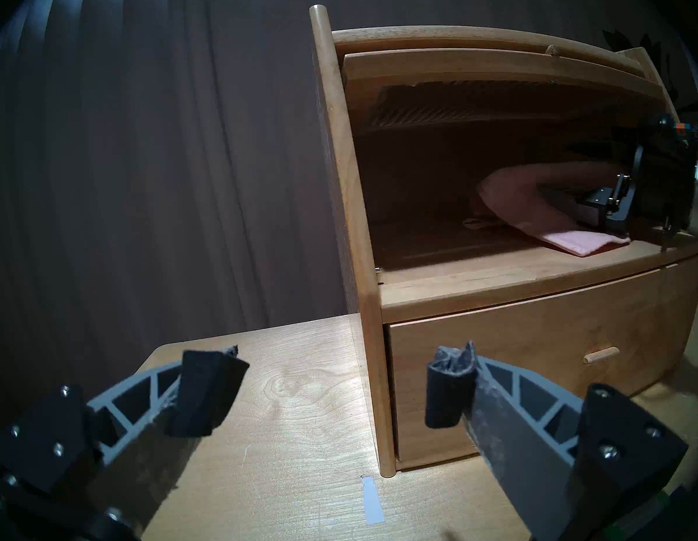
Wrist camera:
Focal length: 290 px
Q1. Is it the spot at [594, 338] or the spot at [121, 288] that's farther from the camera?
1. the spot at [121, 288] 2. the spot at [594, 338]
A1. 1

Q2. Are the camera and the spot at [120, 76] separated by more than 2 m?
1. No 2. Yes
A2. 1

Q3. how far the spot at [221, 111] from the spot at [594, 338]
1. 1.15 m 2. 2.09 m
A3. 1

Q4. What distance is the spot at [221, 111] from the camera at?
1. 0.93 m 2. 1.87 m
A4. 1

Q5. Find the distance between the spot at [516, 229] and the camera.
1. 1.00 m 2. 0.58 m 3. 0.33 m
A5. 3

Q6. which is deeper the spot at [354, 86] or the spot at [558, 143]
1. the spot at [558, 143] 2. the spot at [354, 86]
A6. 1

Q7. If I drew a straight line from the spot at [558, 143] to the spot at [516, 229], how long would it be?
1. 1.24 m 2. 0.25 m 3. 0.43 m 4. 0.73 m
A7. 2

